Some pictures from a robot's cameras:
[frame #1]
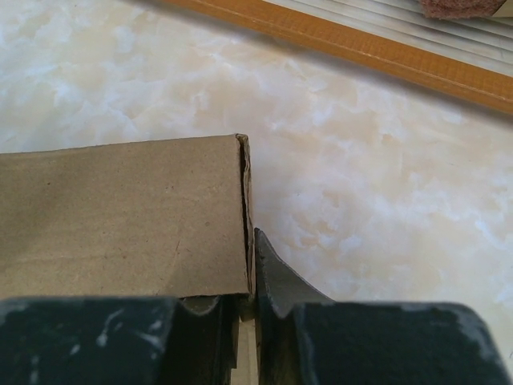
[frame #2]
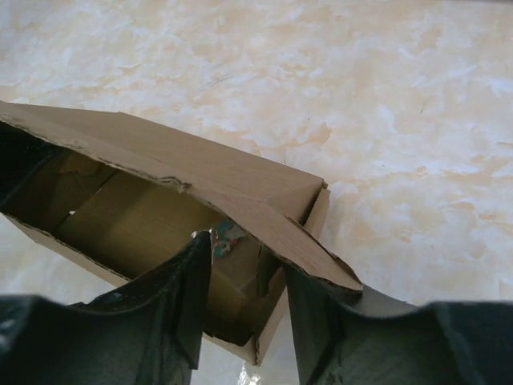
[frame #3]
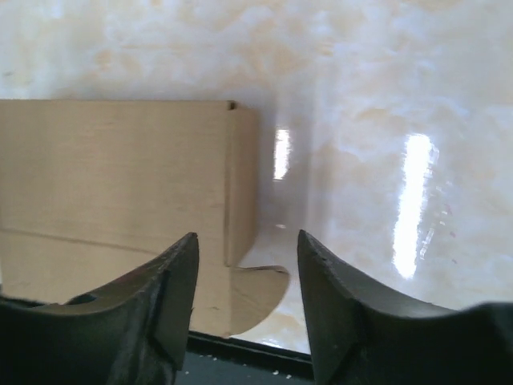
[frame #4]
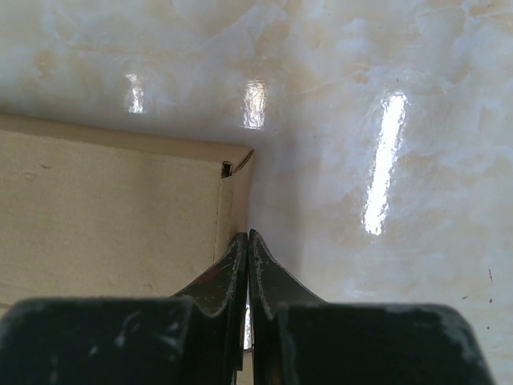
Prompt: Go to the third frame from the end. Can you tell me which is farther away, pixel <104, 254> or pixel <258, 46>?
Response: Pixel <258, 46>, by depth.

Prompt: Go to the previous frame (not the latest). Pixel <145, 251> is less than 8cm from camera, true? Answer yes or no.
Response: No

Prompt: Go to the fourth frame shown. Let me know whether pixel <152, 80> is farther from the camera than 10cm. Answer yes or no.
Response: Yes

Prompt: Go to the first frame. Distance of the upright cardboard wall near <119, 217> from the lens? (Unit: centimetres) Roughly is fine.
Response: About 8cm.

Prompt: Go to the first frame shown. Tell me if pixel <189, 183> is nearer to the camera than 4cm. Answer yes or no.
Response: No

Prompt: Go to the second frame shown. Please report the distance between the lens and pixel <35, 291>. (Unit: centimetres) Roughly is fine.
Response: Around 24cm.

